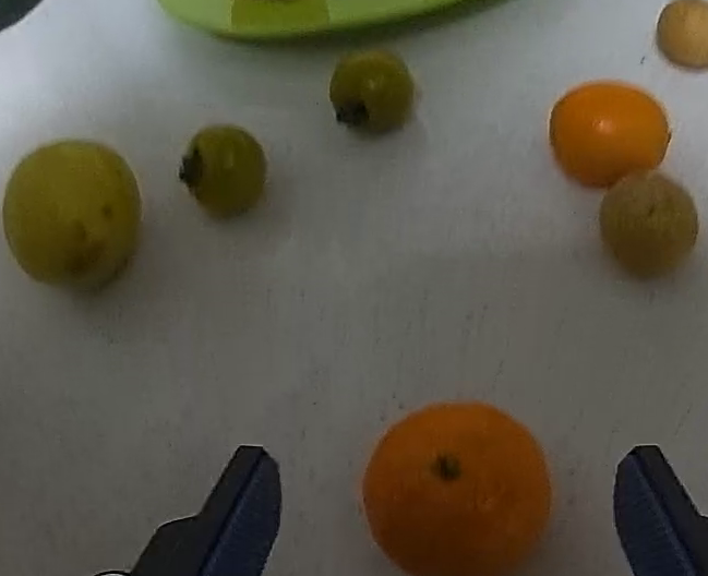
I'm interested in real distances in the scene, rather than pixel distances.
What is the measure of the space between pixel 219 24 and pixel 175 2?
1.69 inches

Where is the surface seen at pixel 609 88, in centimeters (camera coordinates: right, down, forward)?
(7.3, -5.8, 18.0)

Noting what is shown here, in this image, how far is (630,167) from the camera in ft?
0.583

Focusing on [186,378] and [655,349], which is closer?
[655,349]

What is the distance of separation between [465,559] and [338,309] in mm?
89

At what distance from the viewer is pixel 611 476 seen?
0.150m

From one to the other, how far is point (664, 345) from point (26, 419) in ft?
0.652

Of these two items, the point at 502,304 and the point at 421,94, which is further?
the point at 421,94

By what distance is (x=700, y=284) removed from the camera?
0.554ft

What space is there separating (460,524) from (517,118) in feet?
0.473

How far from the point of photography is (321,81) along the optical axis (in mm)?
253

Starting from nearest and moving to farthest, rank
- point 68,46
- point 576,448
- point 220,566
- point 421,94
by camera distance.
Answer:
point 220,566, point 576,448, point 421,94, point 68,46

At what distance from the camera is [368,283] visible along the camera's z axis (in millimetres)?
198

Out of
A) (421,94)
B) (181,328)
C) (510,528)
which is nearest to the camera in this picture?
(510,528)

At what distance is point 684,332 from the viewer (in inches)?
6.42

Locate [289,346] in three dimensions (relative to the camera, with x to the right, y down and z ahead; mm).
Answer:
(-19, 17, 193)

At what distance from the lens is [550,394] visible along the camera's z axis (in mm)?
165

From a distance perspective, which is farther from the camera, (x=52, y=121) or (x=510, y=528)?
(x=52, y=121)

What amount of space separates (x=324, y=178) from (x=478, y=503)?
132mm

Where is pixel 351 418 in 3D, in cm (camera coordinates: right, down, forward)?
(-0.1, 3.5, 17.6)

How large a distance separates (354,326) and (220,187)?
63 millimetres

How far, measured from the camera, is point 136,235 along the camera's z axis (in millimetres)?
234

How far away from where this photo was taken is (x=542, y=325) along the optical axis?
0.176 meters
